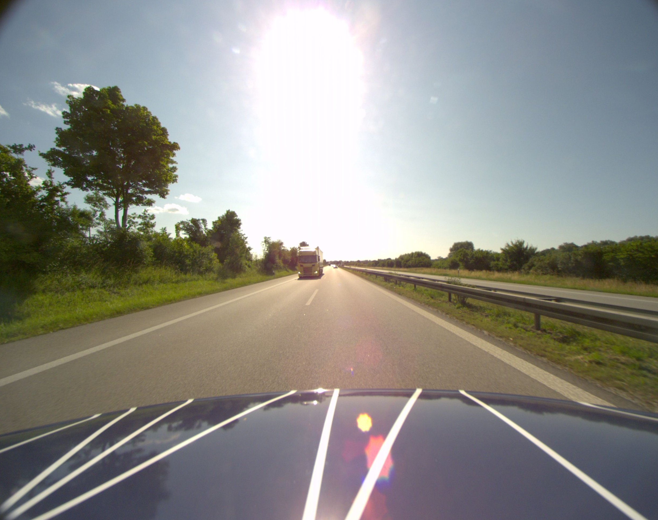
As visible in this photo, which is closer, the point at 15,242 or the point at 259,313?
the point at 259,313

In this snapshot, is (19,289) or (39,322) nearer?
(39,322)

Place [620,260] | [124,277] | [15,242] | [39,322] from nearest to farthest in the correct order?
[39,322], [15,242], [124,277], [620,260]

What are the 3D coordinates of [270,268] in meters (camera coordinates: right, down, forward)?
(-10.47, 1.68, 44.49)

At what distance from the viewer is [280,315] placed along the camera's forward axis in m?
8.17

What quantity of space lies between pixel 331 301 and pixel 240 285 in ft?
39.1

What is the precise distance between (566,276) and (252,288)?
33.2m

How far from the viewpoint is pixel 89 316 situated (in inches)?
327

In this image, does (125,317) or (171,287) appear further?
(171,287)

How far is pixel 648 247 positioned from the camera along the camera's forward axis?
18348 millimetres

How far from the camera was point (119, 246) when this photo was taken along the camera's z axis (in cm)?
1459

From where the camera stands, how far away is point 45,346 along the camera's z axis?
18.7ft

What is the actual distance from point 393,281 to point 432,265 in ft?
166

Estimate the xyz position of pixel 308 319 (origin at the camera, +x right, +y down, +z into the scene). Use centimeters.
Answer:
(-61, 183, 746)

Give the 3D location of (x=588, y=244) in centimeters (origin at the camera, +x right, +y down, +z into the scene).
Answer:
(2667, -156, 2419)

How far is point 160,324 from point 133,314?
2.77 metres

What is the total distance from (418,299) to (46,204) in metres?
20.6

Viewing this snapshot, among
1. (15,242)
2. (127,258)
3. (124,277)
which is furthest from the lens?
(127,258)

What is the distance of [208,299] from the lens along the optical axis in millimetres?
12787

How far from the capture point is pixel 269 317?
7.91 meters

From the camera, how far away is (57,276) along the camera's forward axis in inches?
415

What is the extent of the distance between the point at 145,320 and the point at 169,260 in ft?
40.6

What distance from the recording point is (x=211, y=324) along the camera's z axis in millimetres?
7240
